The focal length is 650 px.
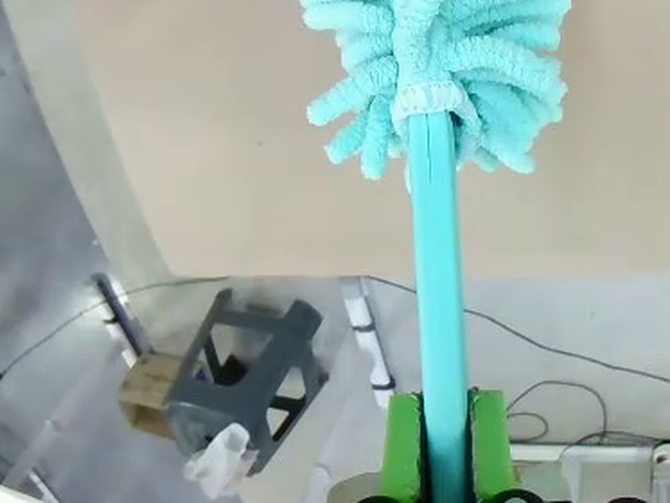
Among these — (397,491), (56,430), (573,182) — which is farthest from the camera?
(56,430)

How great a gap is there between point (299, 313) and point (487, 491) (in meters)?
1.744

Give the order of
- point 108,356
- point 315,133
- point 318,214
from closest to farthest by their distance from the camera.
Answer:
point 315,133 → point 318,214 → point 108,356

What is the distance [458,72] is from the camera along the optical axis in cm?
12.9

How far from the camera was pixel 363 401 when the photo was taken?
1.989 m

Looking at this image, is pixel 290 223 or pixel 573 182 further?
pixel 290 223

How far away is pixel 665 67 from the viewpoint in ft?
1.182

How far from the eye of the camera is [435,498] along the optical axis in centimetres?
12.7

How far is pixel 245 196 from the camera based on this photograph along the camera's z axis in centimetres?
53.2

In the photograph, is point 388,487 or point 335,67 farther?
point 335,67

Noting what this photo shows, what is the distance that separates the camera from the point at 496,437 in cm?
12.6

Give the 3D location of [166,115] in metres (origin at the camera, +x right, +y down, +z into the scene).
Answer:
(-0.139, -0.109, 0.513)

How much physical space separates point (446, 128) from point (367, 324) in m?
1.666

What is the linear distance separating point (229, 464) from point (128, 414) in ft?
2.373

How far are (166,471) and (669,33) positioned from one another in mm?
2746

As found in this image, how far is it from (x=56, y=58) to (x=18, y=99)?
0.192 meters

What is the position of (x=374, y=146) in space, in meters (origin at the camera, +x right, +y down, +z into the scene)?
(0.009, -0.023, 0.145)

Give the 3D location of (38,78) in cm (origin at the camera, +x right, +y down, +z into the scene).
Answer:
(-86.9, -49.3, 172.1)

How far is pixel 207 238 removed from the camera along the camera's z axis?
57.3 centimetres

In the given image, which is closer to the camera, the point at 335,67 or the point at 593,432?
the point at 335,67

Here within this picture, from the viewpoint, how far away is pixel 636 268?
1.466 feet

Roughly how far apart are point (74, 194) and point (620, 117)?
1814 mm

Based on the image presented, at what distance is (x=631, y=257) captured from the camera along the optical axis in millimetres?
443
